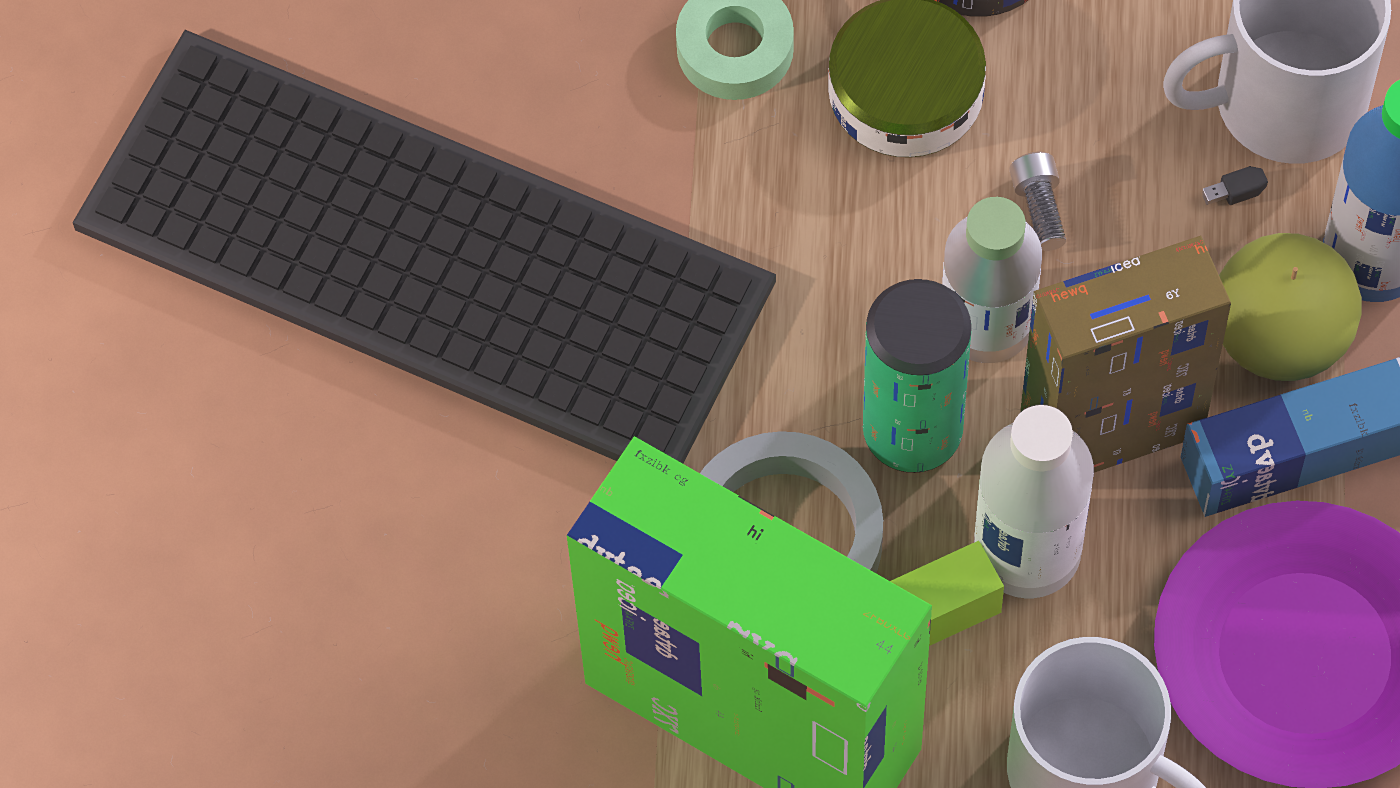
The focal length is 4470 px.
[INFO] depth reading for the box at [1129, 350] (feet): 7.3
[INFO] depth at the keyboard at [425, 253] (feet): 7.9
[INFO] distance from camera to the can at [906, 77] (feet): 7.9
